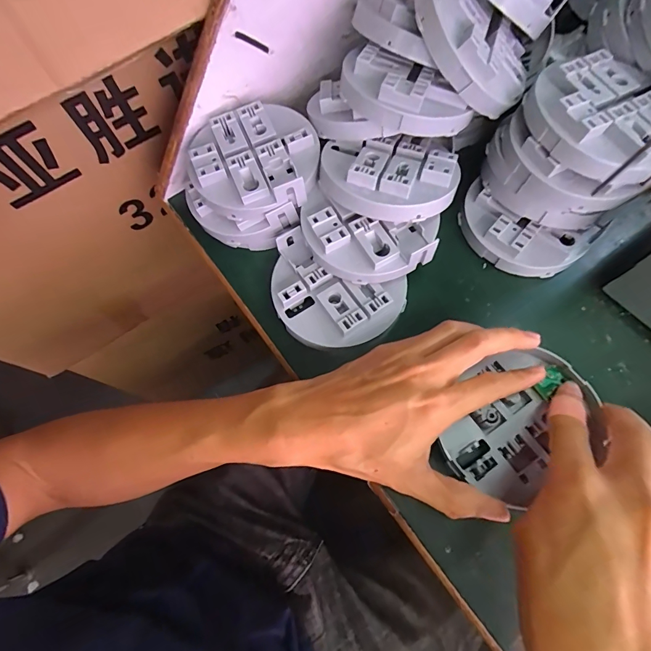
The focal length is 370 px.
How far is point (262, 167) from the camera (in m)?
0.28
